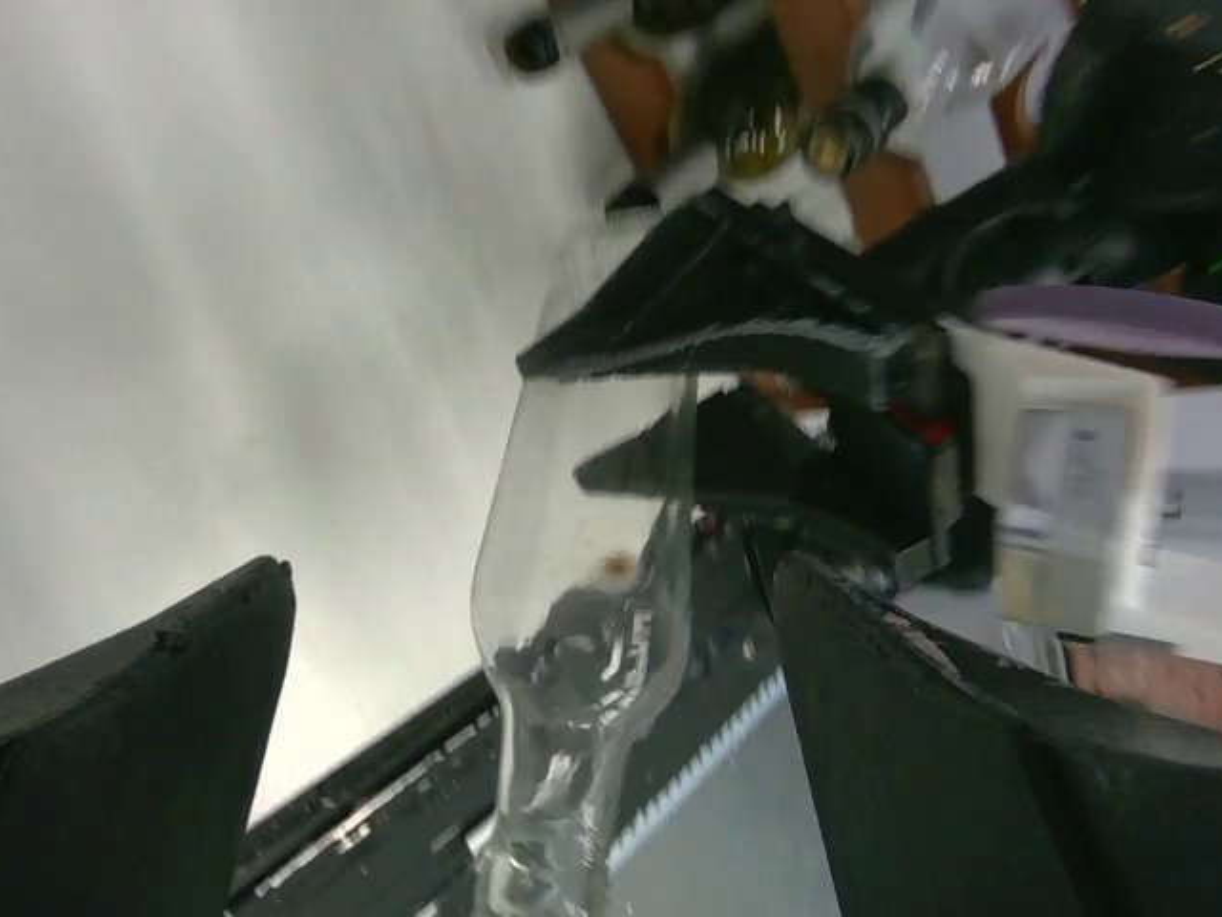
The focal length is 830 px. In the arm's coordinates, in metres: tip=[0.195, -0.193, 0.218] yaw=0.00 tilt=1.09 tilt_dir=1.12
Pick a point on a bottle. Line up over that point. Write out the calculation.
Bottle: pixel (907, 71)
Going straight down, the gripper lands at: (173, 532)
Error right in the picture ≈ 0.282 m
Error up in the picture ≈ 0.212 m
Picture right, in the arm's axes = (cos(yaw), sin(yaw)) = (cos(0.00), sin(0.00)) = (1.000, 0.000)
Picture up, in the arm's axes = (-sin(yaw), cos(yaw)) = (0.000, 1.000)
Move = error right × picture right + error up × picture up = 0.282 × (1.000, 0.000) + 0.212 × (0.000, 1.000) = (0.282, 0.212) m
Target = tip + move = (0.195, -0.193) + (0.282, 0.212) = (0.477, 0.019) m
Distance to move = √(0.282² + 0.212²) = 0.353 m
Lined up before the move (within 0.02 m)? 0.353 ≥ 0.02, so no
